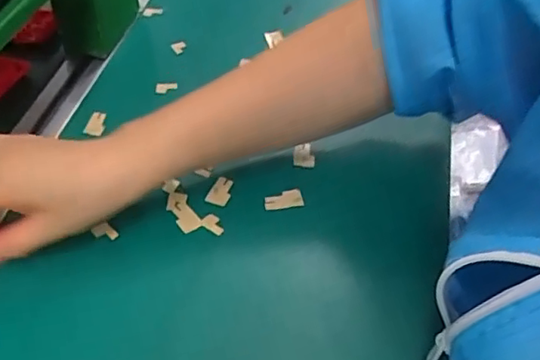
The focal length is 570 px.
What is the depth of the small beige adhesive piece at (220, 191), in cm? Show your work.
Edges: (227, 178), (214, 205)
Real span ≈ 2.2 cm
Apparent span = sqrt((227 - 214)^2 + (205 - 178)^2) = 30 px
Depth = focal length * real span / apparent span = 570 * 2.2 / 30 = 41.8 cm
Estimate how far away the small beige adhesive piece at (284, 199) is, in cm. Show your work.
Edges: (264, 203), (302, 197)
Real span ≈ 2.9 cm
Apparent span = sqrt((302 - 264)^2 + (203 - 197)^2) = 38 px
Depth = focal length * real span / apparent span = 570 * 2.9 / 38 = 43.5 cm
